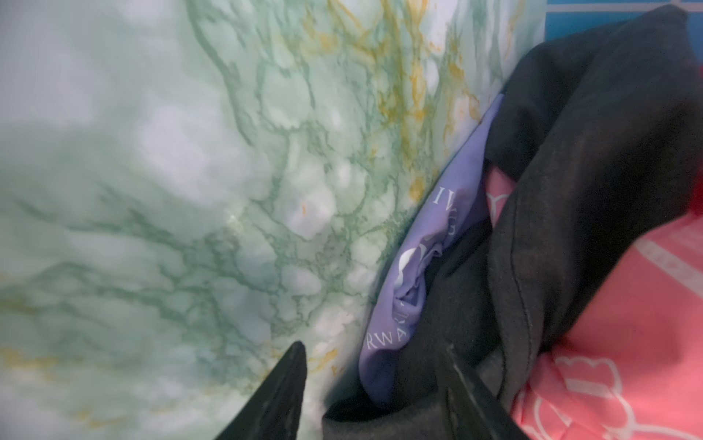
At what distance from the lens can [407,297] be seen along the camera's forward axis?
0.151 m

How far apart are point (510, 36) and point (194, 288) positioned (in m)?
0.219

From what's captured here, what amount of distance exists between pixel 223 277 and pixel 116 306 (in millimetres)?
25

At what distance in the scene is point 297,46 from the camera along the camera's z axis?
0.076m

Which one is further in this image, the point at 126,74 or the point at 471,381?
the point at 471,381

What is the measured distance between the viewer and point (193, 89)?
0.205ft

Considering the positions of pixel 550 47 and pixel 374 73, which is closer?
pixel 374 73

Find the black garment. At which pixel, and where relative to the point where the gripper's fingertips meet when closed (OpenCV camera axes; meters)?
(590, 152), offset (0.100, -0.076, 0.016)

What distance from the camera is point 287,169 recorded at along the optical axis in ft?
0.282

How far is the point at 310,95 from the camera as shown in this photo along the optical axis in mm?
83

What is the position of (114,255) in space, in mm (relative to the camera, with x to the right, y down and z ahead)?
(-64, 10, 61)

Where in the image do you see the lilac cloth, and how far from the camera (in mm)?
(429, 235), 147 mm

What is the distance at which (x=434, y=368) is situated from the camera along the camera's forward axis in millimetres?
133

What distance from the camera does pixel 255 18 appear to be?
67mm

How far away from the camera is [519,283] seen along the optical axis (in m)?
0.118

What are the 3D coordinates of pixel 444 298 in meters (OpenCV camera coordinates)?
(0.044, 0.045, 0.141)

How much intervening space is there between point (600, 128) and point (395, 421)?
16.1 centimetres

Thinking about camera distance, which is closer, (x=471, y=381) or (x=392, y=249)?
(x=471, y=381)

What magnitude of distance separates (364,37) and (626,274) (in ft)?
0.434
